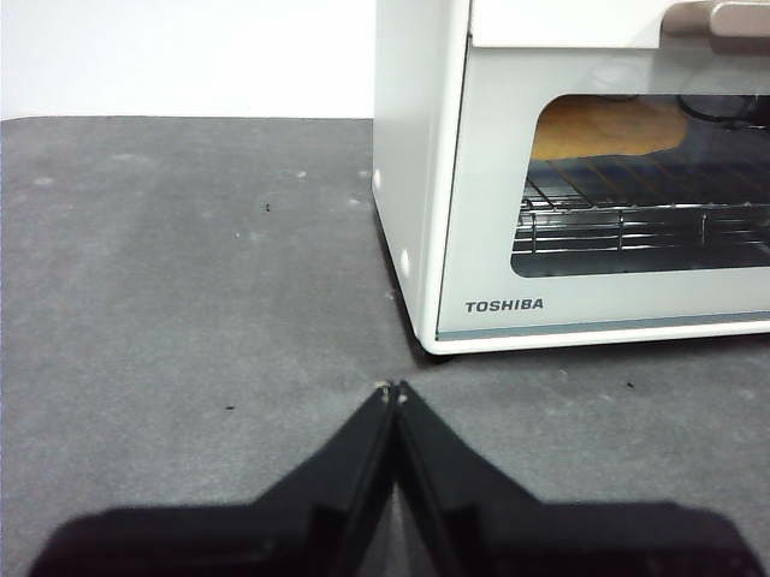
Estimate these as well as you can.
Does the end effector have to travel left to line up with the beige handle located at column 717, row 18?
no
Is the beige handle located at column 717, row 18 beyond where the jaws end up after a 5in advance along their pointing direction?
no
